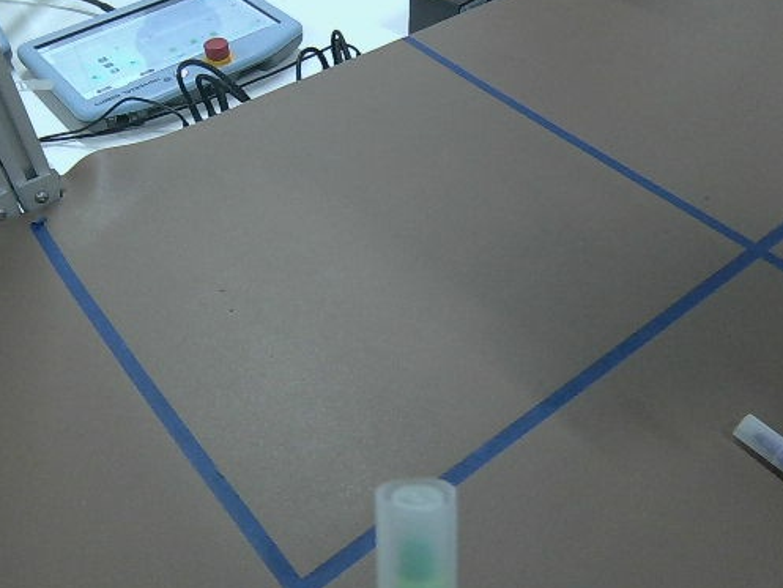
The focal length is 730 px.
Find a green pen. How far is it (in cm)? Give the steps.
Position in the image: (416, 511)
Opposite edges: (378, 582), (456, 582)
Span in pixels = 456 - 378 = 78 px
Physical span ~ 1.6 cm
Distance = focal length * physical span / span in pixels = 730 * 1.6 / 78 = 15.0 cm
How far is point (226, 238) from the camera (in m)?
0.544
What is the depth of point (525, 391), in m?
0.445
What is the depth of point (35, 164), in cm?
54.8
